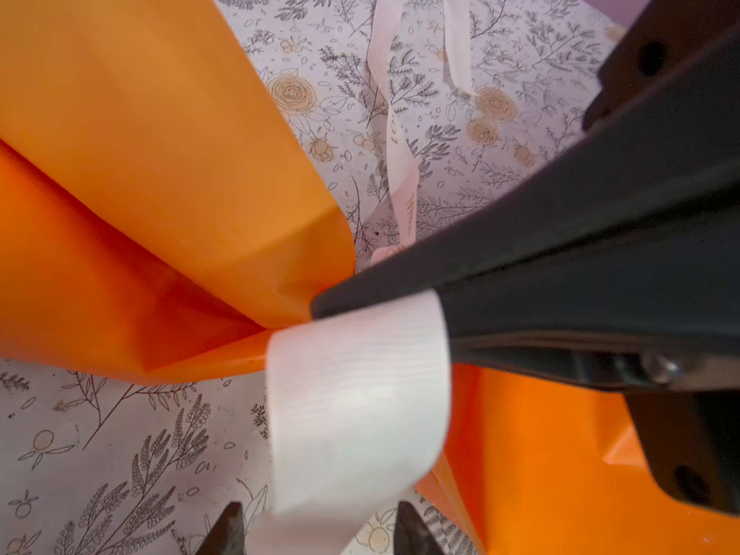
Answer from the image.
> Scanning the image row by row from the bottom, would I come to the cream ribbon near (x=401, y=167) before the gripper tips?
no
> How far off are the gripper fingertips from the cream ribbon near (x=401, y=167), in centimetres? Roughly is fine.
approximately 24 centimetres
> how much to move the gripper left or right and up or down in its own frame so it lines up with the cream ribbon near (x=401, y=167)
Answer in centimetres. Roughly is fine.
right 6 centimetres, up 5 centimetres
